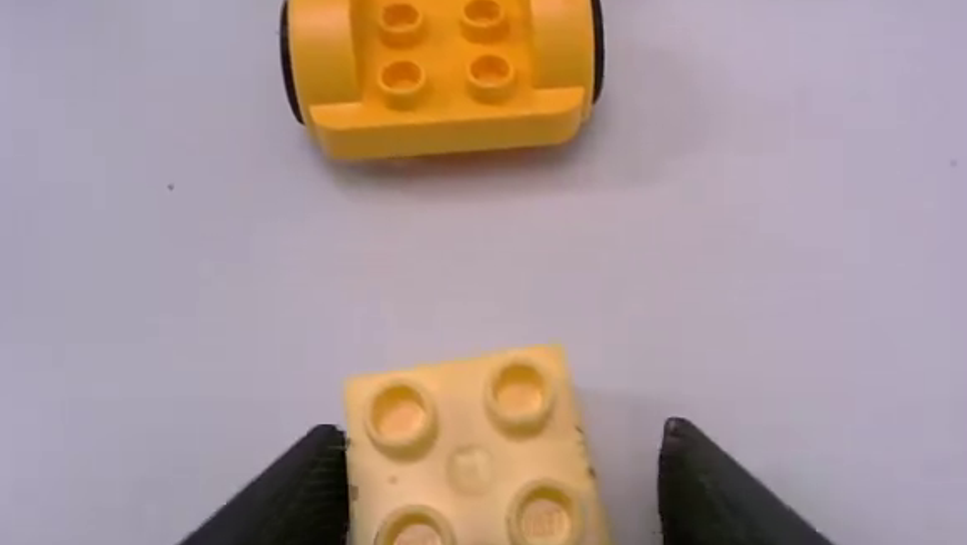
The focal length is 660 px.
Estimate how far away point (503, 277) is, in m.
0.123
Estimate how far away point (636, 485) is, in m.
0.103
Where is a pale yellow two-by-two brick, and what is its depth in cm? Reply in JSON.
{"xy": [470, 495], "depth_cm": 8.3}
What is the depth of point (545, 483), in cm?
8.2
